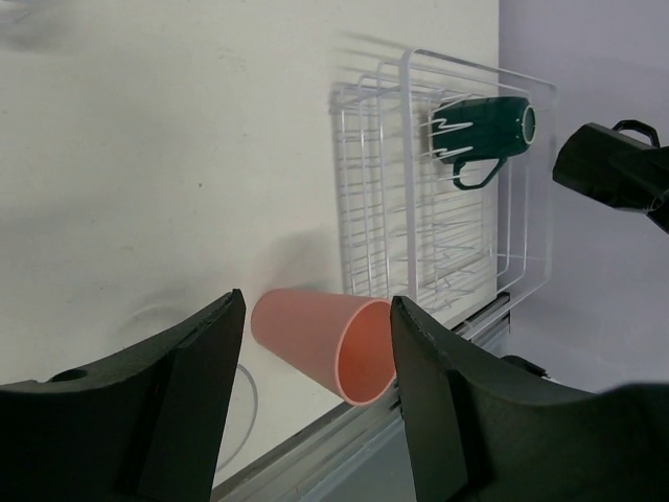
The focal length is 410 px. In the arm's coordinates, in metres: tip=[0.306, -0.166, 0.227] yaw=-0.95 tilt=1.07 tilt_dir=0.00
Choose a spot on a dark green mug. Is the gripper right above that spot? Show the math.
Dark green mug: at (482, 128)
Where the gripper would land: (113, 258)
Error right in the image ≈ 0.393 m
Error up in the image ≈ 0.143 m
Image right, in the arm's axes = (cos(yaw), sin(yaw)) = (cos(-0.95), sin(-0.95)) = (0.582, -0.813)
Image up, in the arm's axes = (-sin(yaw), cos(yaw)) = (0.813, 0.582)
Move = error right × image right + error up × image up = 0.393 × (0.582, -0.813) + 0.143 × (0.813, 0.582) = (0.345, -0.236) m
New position = tip + move = (0.306, -0.166) + (0.345, -0.236) = (0.651, -0.402) m
Length of the move = √(0.345² + (-0.236)²) = 0.418 m
Lined up (within 0.02 m)? 0.418 ≥ 0.02, so no
